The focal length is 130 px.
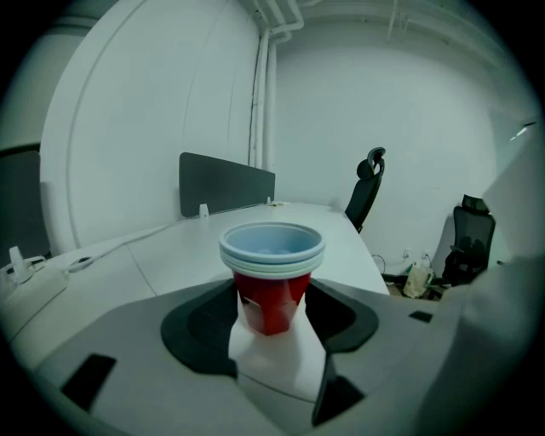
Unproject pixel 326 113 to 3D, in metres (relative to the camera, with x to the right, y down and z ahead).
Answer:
(0.498, -0.939, 0.918)

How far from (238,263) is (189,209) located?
0.467 m

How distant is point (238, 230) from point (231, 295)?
0.151 ft

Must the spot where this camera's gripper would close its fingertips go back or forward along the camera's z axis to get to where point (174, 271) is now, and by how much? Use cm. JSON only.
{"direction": "forward", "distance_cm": 6.0}

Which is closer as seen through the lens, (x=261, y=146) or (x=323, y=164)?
(x=261, y=146)

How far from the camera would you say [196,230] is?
0.351 metres

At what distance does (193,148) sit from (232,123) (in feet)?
1.159

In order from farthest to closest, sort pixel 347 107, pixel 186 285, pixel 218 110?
pixel 347 107, pixel 218 110, pixel 186 285

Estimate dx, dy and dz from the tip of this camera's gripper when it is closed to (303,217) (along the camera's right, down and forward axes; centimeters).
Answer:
(14.2, -5.6, 47.4)

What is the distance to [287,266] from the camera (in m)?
0.060

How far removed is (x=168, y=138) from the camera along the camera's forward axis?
381 mm

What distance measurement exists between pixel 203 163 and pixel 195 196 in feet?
0.426

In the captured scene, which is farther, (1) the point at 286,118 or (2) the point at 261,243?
(1) the point at 286,118

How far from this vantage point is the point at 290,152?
108.4 centimetres

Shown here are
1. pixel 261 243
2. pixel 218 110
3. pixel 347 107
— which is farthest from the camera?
pixel 347 107

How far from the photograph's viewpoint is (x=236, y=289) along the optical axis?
8.2cm

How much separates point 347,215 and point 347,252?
57.4 cm

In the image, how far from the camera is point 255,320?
8.5cm

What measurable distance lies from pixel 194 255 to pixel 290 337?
0.214 m

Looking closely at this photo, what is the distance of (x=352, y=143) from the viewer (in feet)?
3.023

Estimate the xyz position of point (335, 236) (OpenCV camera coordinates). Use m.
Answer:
(0.192, 0.055, 0.361)

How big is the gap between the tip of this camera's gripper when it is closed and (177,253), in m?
0.224

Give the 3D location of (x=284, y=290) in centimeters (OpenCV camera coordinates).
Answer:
(0.8, 4.2, 6.9)

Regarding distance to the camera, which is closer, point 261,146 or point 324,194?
point 261,146

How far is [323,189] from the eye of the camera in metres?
1.089

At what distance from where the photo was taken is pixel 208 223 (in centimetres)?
42.1

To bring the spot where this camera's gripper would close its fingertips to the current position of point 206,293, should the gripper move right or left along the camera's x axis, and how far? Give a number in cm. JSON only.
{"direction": "left", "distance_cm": 4.4}
